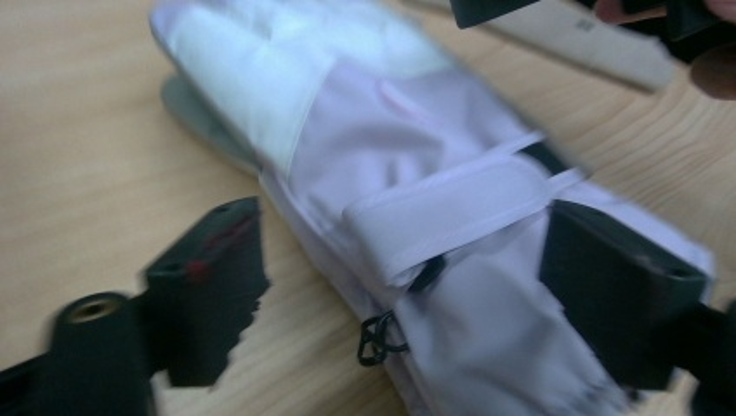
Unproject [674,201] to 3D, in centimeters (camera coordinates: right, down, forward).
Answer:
(19.2, -0.4, 23.4)

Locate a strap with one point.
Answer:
(452,212)

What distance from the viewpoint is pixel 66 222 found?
0.580 feet

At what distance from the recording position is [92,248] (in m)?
0.17

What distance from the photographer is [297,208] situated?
0.17 metres

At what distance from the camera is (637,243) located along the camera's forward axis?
0.07 m

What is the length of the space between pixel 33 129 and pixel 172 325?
0.22 metres

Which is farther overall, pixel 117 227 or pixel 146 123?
pixel 146 123

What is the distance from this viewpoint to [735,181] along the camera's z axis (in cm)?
25.3

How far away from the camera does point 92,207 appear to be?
184 mm

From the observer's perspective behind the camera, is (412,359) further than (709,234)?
No

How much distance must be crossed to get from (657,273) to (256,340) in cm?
13.8

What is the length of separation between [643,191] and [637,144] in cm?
4.9

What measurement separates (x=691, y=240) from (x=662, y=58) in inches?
8.70

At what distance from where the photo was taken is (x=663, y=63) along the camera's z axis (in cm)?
34.2

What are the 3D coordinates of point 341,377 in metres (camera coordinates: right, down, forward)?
(-0.011, 0.067, 0.149)

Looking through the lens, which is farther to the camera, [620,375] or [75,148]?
[75,148]

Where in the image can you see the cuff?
[485,338]

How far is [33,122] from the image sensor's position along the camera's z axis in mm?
212
